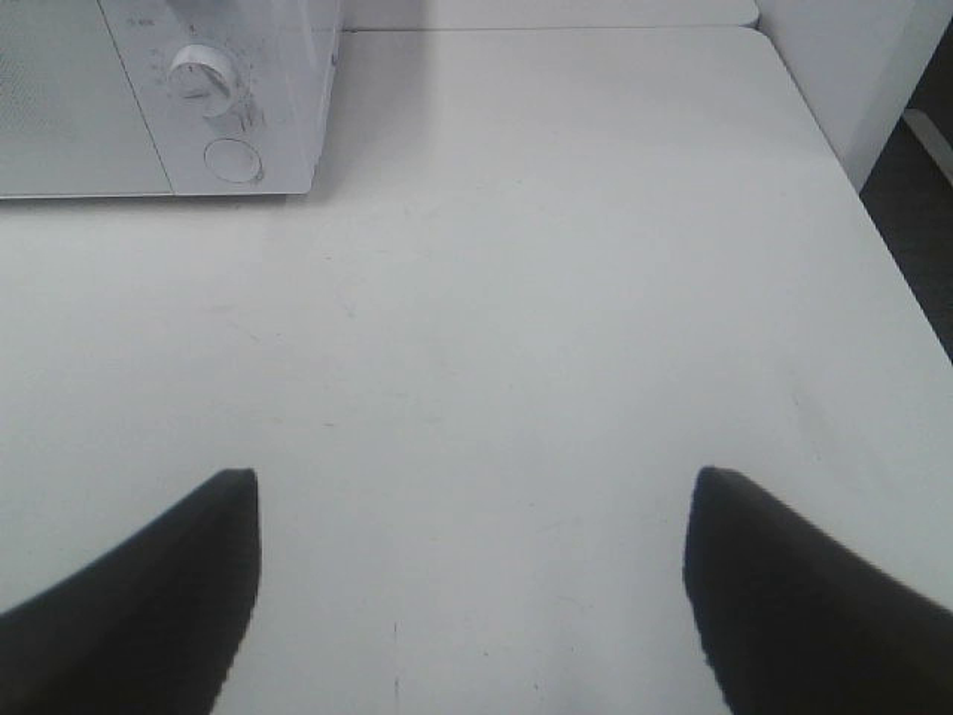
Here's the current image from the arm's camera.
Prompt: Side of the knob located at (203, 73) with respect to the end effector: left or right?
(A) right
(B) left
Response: (B)

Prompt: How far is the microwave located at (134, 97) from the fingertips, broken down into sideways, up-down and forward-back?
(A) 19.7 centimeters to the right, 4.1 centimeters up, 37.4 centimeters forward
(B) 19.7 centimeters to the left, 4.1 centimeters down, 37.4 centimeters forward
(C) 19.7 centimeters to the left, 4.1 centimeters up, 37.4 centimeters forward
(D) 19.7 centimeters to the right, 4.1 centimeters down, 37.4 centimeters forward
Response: (C)

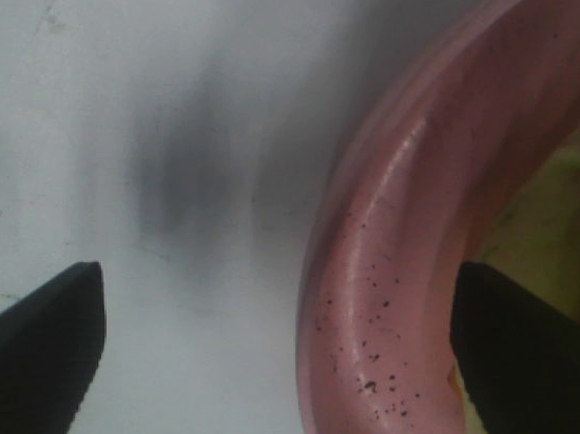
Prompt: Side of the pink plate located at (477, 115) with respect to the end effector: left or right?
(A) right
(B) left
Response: (A)

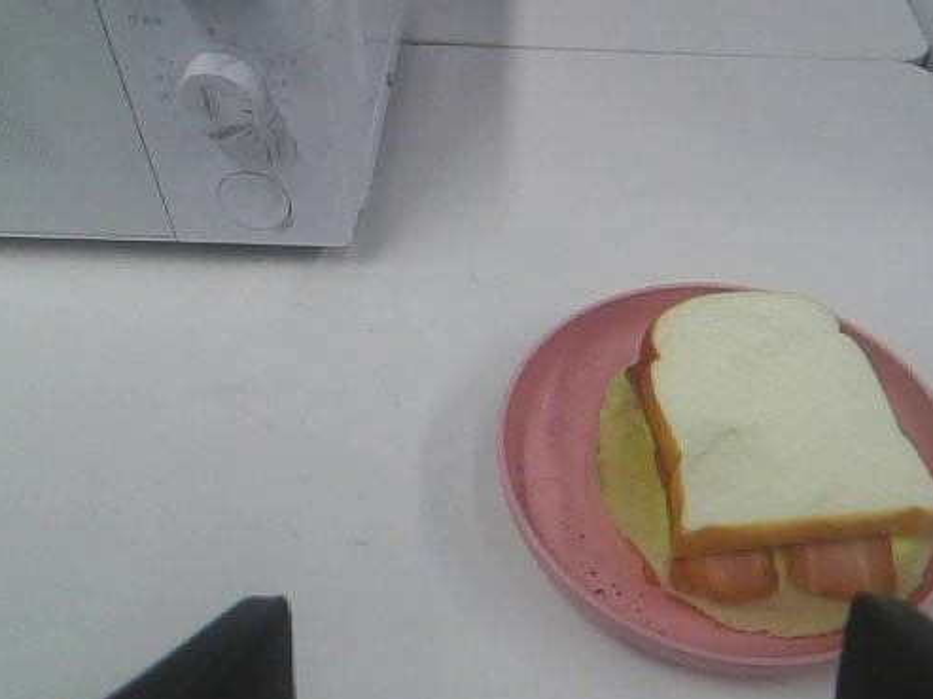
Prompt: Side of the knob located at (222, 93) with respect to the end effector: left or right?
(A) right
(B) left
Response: (B)

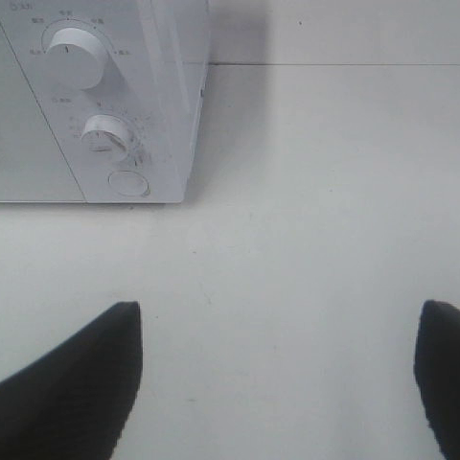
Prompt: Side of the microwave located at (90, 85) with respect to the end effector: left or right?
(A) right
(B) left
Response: (B)

